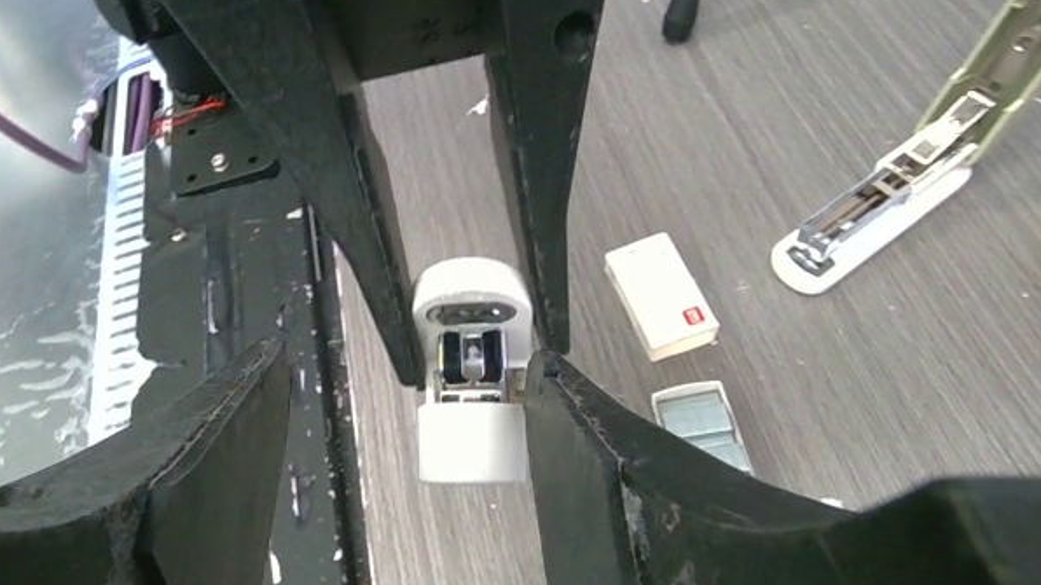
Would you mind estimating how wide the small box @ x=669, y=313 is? Something like 3.5 cm.
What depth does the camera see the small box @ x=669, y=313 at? Its depth is about 34.0 cm.
